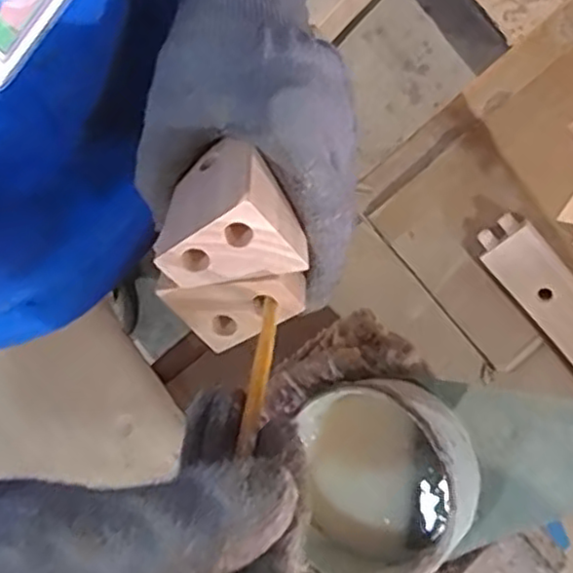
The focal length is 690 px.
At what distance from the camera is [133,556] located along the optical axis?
0.166m

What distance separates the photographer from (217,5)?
9.80 inches

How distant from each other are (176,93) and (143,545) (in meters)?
0.154

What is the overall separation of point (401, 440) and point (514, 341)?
197 millimetres

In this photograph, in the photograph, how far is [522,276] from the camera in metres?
0.488

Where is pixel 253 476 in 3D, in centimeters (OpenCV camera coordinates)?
(-0.8, 4.2, 16.5)

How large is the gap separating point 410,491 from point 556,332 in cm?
20.9

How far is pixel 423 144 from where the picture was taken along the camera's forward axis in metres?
0.518

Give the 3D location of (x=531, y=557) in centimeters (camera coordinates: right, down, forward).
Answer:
(10.8, 11.7, 32.7)

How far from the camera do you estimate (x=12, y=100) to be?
0.767ft

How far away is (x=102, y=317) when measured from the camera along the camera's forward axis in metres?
0.494

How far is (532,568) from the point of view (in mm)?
326

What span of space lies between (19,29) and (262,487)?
158mm

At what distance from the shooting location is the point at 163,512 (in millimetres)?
167

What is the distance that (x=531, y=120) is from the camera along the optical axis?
19.68 inches

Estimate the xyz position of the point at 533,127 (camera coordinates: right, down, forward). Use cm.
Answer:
(18.2, -11.9, 50.0)

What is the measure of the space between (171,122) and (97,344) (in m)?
0.279
